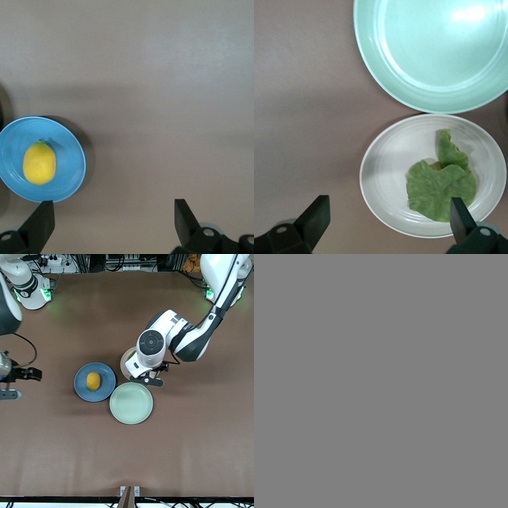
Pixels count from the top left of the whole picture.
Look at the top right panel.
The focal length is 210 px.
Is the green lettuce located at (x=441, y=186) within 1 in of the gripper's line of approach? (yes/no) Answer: No.
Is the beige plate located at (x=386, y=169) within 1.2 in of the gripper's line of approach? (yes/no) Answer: Yes.
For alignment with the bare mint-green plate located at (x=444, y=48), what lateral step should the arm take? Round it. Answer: 6 cm to the right or so.
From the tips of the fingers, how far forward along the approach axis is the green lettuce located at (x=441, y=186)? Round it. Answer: Looks like 12 cm.
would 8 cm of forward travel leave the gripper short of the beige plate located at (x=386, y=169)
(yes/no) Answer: Yes.
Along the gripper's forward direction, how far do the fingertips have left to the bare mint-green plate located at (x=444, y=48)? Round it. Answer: Approximately 9 cm.
